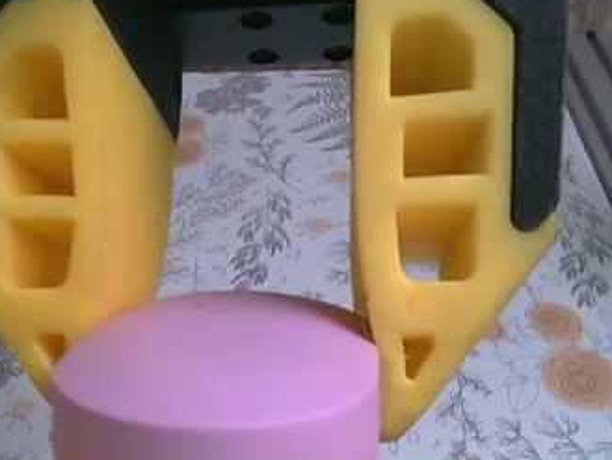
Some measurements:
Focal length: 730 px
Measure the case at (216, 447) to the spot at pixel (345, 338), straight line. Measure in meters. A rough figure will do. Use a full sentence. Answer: The 3D distance between the case at (216, 447) and the spot at pixel (345, 338) comes to 0.03 m.
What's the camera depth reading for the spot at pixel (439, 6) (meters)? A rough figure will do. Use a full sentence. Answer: The spot at pixel (439, 6) is at a depth of 0.09 m.
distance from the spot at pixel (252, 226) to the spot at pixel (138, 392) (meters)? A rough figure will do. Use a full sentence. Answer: In the real scene, the spot at pixel (252, 226) and the spot at pixel (138, 392) are separated by 0.43 m, point to point.
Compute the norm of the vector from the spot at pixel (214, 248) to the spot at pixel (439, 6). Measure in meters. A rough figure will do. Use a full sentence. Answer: A straight line from the spot at pixel (214, 248) to the spot at pixel (439, 6) would be 0.40 m long.
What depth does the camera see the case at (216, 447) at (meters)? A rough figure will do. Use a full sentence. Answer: From the lens, the case at (216, 447) is about 0.07 m away.
